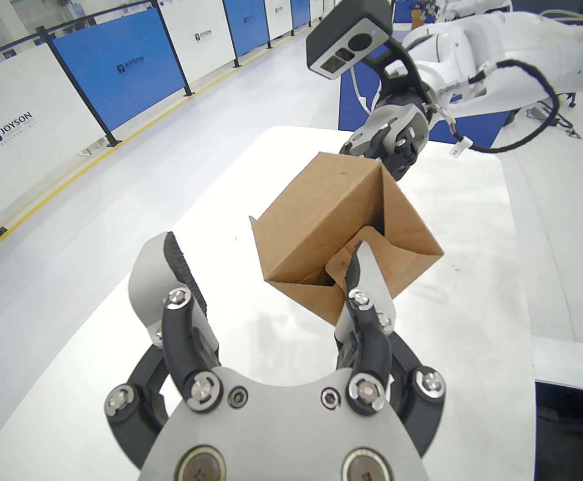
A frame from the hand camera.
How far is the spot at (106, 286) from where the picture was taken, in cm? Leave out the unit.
124.4
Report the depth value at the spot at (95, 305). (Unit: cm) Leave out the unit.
117.2
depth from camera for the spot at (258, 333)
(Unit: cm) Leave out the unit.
29.4
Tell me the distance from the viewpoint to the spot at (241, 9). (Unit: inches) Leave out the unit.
139.3
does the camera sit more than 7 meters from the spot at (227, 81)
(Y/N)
N.
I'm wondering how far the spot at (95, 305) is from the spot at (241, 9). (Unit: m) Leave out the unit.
5.080
